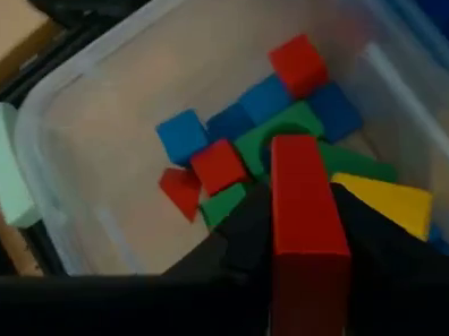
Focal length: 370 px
<question>Suppose someone mistakenly exchanged the positions of the flat-faced red plastic block at <217, 164> and the green block at <295, 121>. Would the green block at <295, 121> end up on the right or left of the flat-faced red plastic block at <217, 164> from this camera's view?</question>
<answer>Left.</answer>
<question>Would cropping away the right half of the photo leave the green block at <295, 121> in it?</question>
<answer>No.</answer>
